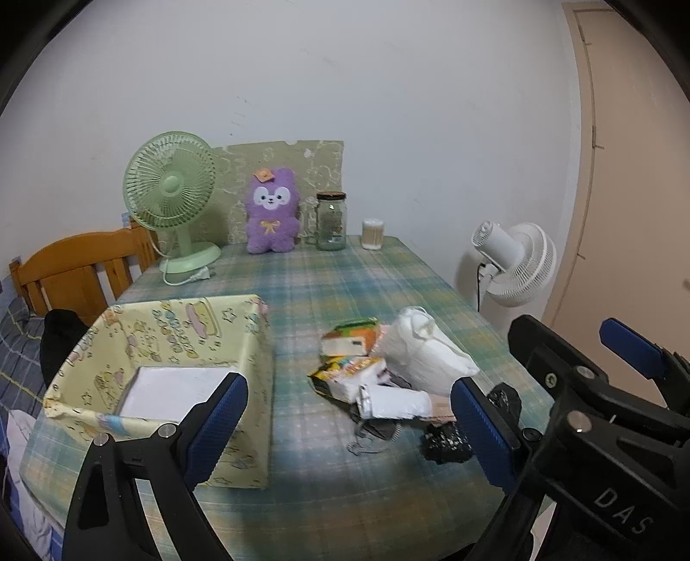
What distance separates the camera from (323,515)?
15.6 centimetres

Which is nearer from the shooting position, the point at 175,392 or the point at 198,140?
the point at 175,392

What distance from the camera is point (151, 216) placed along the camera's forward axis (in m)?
0.417

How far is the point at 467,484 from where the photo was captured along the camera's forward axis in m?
0.173

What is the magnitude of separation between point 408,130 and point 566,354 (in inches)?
30.03

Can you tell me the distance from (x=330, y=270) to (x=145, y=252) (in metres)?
0.562

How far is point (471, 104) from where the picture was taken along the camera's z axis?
59.9 cm

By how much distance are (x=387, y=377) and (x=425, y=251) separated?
67.8 centimetres

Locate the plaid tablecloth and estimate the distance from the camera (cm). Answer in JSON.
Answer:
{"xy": [328, 285], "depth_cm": 48.3}

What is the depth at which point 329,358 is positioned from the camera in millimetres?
317

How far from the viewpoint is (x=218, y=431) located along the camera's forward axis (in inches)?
3.11

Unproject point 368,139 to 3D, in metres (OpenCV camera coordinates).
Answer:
(0.057, -0.445, 0.629)

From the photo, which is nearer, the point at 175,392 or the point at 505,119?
the point at 175,392

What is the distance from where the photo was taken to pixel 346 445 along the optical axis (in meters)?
0.216

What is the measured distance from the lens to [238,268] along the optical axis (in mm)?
545

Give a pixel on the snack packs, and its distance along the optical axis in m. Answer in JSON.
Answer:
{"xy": [349, 341], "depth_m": 0.279}

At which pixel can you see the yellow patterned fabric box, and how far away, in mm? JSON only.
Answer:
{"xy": [173, 345], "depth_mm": 249}

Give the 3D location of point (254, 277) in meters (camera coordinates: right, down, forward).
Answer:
(-0.188, -0.050, 0.511)

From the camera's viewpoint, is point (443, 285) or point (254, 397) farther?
point (443, 285)

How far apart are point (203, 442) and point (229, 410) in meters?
0.023
